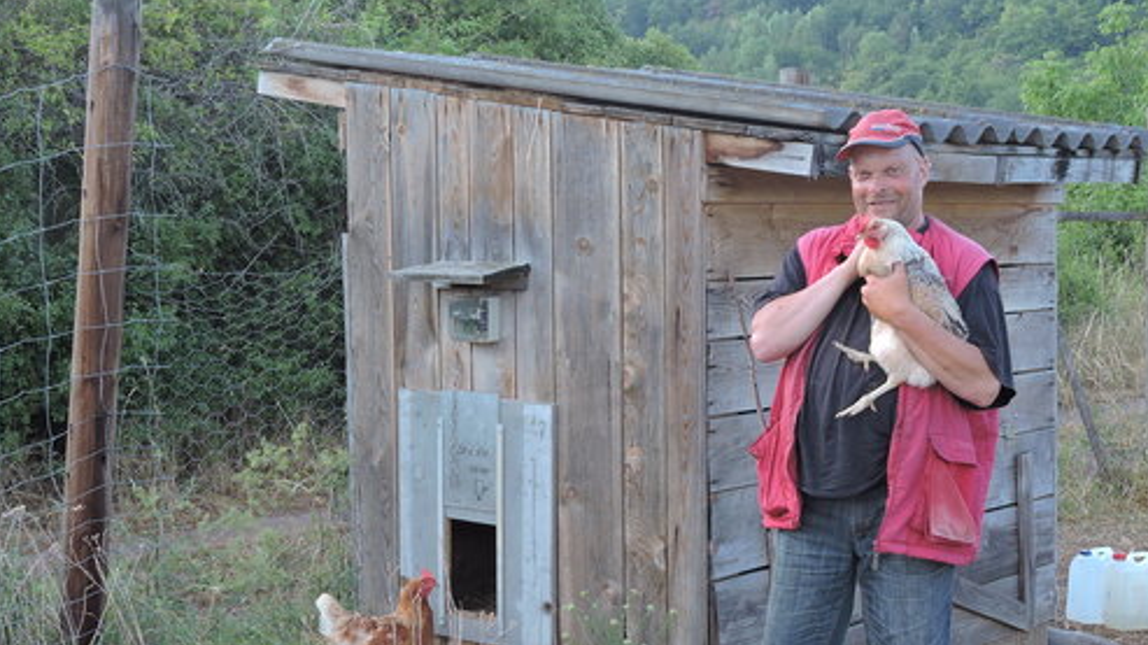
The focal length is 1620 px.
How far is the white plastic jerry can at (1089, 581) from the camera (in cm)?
777.7
